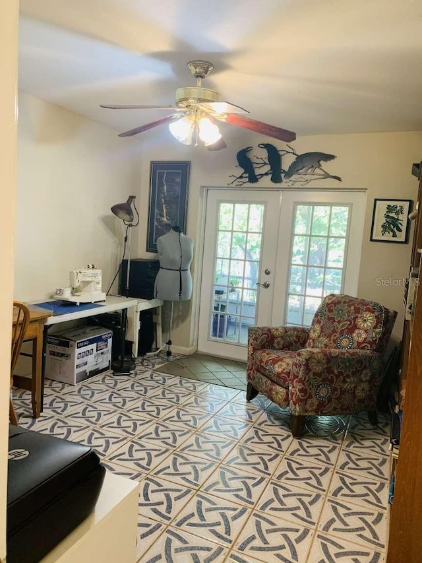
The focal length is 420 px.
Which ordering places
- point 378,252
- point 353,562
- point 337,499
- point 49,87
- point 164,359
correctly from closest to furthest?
point 353,562, point 337,499, point 49,87, point 378,252, point 164,359

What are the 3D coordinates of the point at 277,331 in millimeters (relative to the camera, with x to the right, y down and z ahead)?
(560, 418, 3590)

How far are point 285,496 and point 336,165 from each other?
2890mm

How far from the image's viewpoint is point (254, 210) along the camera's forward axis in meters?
4.45

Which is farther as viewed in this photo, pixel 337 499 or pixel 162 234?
pixel 162 234

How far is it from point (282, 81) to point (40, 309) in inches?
93.1

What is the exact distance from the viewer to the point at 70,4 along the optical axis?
76.8 inches

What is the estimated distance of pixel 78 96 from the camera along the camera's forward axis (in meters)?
3.37

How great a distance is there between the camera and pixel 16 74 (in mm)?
501

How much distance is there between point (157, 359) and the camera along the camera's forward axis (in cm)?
454

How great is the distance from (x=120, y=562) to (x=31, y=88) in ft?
10.8

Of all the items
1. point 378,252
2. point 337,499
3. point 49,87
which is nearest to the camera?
point 337,499

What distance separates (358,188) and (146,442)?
284 centimetres

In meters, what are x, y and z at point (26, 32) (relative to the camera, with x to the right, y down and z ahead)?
(-0.98, -1.32, 2.25)

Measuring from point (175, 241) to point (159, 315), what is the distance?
0.97 metres

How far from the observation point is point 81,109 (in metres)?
3.76

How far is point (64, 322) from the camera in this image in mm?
4168

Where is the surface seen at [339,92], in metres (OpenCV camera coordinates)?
(0.85, -1.26, 2.83)

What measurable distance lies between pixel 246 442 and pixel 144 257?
2.65 m

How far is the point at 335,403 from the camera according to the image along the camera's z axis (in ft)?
9.75

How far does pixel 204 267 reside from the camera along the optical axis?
4766 mm

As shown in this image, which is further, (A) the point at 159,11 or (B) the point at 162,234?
(B) the point at 162,234

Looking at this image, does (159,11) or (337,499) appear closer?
(159,11)
